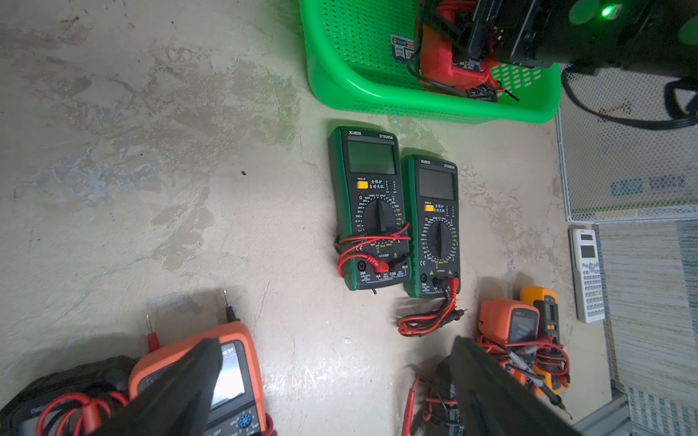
[request] Drag the orange multimeter at column 236, row 415 horizontally toward the nearest side edge of the frame. Which of its sides is at the back, left or right?
[reply] Right
[request] If a robot misplaced the orange multimeter at column 236, row 415 onto the green multimeter at column 430, row 174's location, which direction in the image fixes it, right or left?
[reply] Left
[request] If a gradient fades the image to black at its top edge, which of the orange multimeter at column 236, row 415 or the green multimeter at column 430, row 174 would be dimmed more?
[reply] The green multimeter
[request] In pixel coordinates with the origin at the top-left and y increasing downward, which has the larger y value: the orange multimeter at column 236, row 415 or the green multimeter at column 430, row 174?
[reply] The orange multimeter
